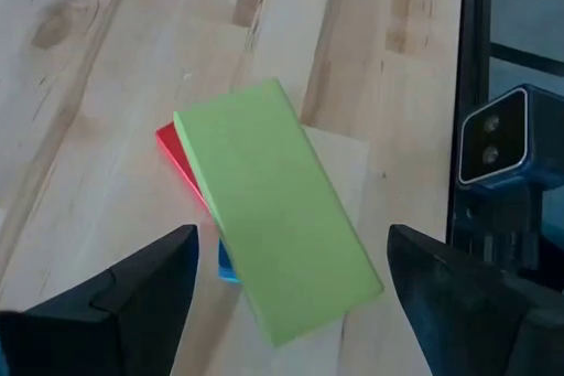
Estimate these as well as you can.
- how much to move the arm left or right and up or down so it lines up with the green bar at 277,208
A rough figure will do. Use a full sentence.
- To line the gripper up with the green bar at 277,208, it should move 1 cm left and 2 cm up.
